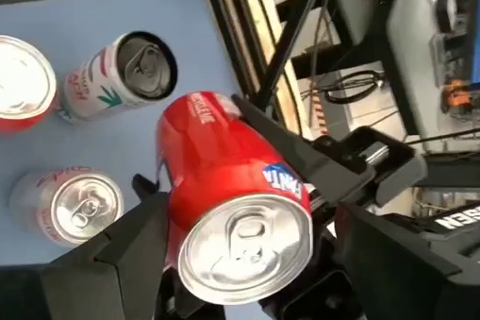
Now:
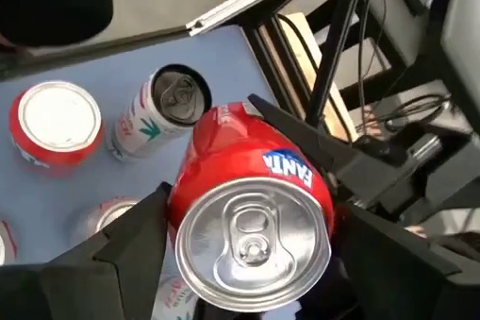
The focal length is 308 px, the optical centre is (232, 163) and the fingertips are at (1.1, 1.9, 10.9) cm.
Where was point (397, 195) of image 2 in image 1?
[354, 197]
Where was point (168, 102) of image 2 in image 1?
[132, 73]
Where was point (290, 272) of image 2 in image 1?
[274, 268]
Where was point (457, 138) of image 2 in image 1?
[403, 151]
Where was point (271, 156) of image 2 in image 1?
[269, 171]
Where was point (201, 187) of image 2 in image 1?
[207, 201]
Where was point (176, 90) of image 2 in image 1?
[142, 59]
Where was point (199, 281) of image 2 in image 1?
[194, 281]
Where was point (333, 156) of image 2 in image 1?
[305, 160]
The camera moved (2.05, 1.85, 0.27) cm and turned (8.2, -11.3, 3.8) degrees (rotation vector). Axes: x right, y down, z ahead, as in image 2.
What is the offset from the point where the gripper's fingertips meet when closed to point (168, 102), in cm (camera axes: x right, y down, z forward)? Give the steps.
In image 1: (132, 73)
Lens distortion: small
Without the rotation = (132, 73) rotated by (-8.2, 11.3, -3.8) degrees = (194, 126)
Parallax in x = 194 − 168 = 26 px
Pixels from centre = 194 − 232 = -38 px
Depth = (focal length × move right − pixels from centre × move ahead) / parallax = (308 × 2.05 − (-38) × 0.27) / 26 = (631.4 − (-10.26)) / 26 = 641.66 / 26 = 24.7 cm
Right of the camera = (x − centre x) × depth / focal length = (168 − 232) × 24.7 / 308 = -5.1 cm
Down from the camera = (y − centre y) × depth / focal length = (102 − 163) × 24.7 / 308 = -4.9 cm
Offset = (right, down, depth) − fingertips = (-5.1, -4.9, 24.7) − (1.1, 1.9, 10.9) = (-6.2, -6.8, 13.8) cm
If I closed now, would that point be between the fingertips? no
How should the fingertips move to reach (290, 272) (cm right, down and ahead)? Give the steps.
In image 1: (274, 268)
Lens distortion: small
Without the rotation = (274, 268) rotated by (-8.2, 11.3, -3.8) degrees = (353, 322)
Parallax in x = 353 − 290 = 63 px
Pixels from centre = 353 − 232 = 121 px
Depth = (focal length × move right − pixels from centre × move ahead) / parallax = (308 × 2.05 − 121 × 0.27) / 63 = (631.4 − 32.67) / 63 = 598.73 / 63 = 9.5 cm
Right of the camera = (x − centre x) × depth / focal length = (290 − 232) × 9.5 / 308 = 1.8 cm
Down from the camera = (y − centre y) × depth / focal length = (272 − 163) × 9.5 / 308 = 3.4 cm
Offset = (right, down, depth) − fingertips = (1.8, 3.4, 9.5) − (1.1, 1.9, 10.9) = (0.7, 1.5, -1.4) cm
If I closed now, would that point be between the fingertips? yes
